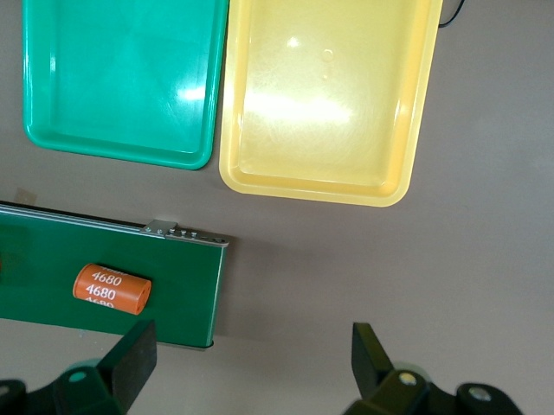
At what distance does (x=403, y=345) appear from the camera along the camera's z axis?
54.5 cm

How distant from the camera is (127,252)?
0.435 meters

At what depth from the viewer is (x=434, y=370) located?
0.556 m

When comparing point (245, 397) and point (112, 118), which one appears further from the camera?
point (245, 397)

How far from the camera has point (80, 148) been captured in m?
0.452

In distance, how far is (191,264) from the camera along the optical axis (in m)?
0.442

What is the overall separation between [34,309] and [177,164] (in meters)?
0.274

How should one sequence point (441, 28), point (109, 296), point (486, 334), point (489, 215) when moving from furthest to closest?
point (486, 334) → point (489, 215) → point (441, 28) → point (109, 296)

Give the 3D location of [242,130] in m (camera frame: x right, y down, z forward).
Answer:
(-0.051, -0.111, 0.471)

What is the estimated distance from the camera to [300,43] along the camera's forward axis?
0.449 meters

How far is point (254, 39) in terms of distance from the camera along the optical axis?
0.447 metres

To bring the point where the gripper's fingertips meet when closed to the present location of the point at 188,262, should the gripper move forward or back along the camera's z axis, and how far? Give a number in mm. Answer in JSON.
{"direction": "forward", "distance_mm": 277}

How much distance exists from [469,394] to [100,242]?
0.442 metres

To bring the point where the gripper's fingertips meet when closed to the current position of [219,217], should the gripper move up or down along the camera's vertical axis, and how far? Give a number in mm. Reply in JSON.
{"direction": "up", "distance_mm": 47}

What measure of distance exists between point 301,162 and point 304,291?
7.86 inches

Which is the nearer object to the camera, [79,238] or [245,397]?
[79,238]

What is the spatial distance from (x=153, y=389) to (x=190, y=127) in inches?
17.09

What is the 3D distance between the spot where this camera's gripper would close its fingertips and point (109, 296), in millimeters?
329

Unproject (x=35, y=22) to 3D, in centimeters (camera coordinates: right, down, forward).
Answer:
(-31.0, -23.8, 42.4)

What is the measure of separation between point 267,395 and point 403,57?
0.566 metres

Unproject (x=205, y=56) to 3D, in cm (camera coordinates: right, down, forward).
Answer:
(-10.0, -20.7, 45.1)

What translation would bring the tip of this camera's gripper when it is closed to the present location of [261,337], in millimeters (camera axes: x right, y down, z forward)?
(-17, 148, 374)

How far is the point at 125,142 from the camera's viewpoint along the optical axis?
47.2cm

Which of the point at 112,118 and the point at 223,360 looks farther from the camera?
the point at 223,360

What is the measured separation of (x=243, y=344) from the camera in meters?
0.540

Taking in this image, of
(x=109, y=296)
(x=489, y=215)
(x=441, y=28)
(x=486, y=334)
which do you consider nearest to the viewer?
(x=109, y=296)

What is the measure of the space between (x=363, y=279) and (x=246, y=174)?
242 mm
